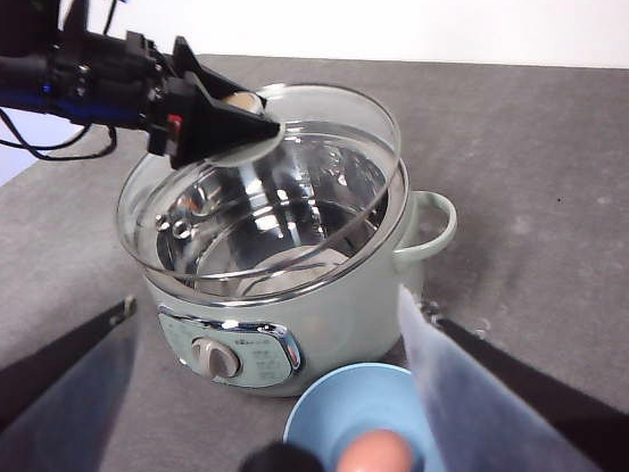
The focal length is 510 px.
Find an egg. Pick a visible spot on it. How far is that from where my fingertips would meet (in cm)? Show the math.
Where the fingertips would meet: at (273, 311), depth ~ 13.4 cm
Egg: at (377, 461), depth ~ 34.7 cm
Forward = object depth - fingertip depth = 34.7 - 13.4 = 21.3 cm
Right of the fingertips ~ 6.9 cm
Down from the fingertips ~ 14.2 cm
Total distance = sqrt(forward**2 + right**2 + down**2) = sqrt(21.3**2 + 6.9**2 + 14.2**2) = 26.5 cm
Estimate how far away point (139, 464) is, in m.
0.43
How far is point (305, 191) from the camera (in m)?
0.51
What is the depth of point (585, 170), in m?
0.56
